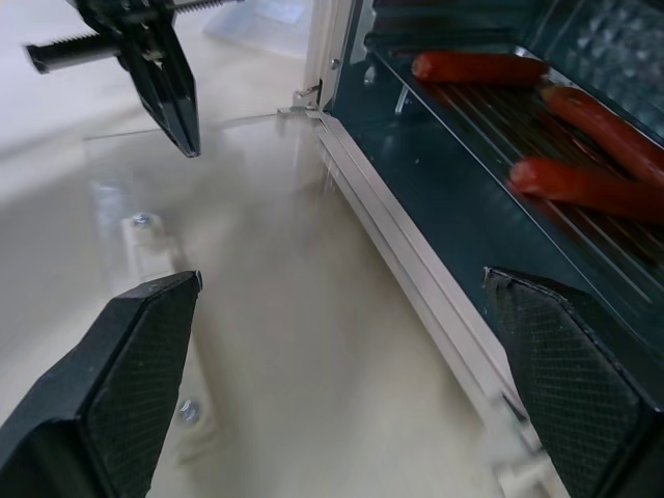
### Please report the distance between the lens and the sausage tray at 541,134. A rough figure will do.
241mm

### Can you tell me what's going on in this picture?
A gripper's dark jaws are in front of an open toaster oven with a clear door and sausages on a rack inside, while another black gripper hangs at the upper left.

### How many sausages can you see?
Three

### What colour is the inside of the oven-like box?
Dark teal

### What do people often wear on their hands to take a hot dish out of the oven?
Oven mitts

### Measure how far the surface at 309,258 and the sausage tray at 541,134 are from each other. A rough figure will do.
159mm

